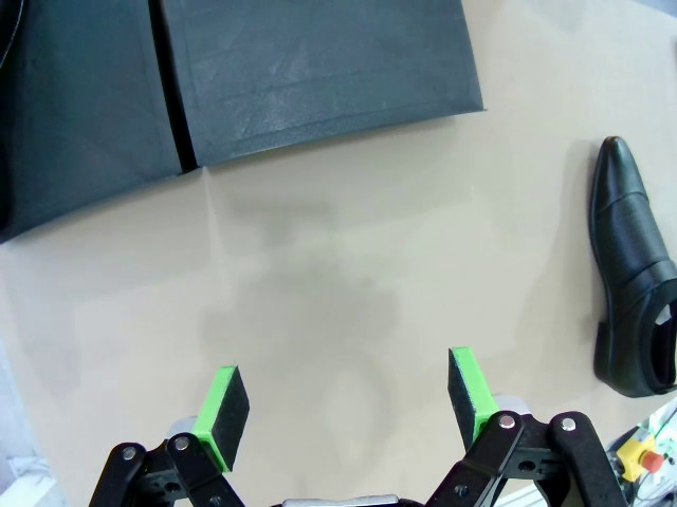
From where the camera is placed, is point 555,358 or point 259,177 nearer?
point 259,177

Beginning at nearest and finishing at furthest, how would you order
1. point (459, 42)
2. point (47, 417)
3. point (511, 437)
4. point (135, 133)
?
point (511, 437) < point (135, 133) < point (459, 42) < point (47, 417)

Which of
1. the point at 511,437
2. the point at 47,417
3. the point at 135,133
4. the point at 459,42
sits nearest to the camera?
the point at 511,437

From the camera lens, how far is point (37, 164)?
21.5cm

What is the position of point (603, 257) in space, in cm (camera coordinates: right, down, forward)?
(27.0, -0.3, 32.8)

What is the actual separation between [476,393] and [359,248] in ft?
0.723

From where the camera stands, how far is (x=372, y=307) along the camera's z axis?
0.322m

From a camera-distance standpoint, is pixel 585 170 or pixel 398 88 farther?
pixel 585 170

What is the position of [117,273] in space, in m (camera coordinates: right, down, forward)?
(-0.192, 0.012, 0.295)

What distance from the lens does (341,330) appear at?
1.050 ft

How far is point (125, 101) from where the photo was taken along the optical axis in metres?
0.219

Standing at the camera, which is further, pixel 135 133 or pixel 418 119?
pixel 418 119

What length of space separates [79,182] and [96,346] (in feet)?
0.510

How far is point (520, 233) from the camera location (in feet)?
1.103

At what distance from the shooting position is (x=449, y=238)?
328mm

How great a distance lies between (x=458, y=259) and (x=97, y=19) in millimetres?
354

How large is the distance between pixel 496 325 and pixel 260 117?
27.2cm

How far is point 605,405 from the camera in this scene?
36.0 centimetres

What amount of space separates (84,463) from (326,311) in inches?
12.05

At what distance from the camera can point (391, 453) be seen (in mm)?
330

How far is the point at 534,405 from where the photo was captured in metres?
0.346

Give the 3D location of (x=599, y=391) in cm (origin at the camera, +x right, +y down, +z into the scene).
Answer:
(30.4, 15.4, 35.7)

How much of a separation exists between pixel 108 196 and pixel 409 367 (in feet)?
0.921
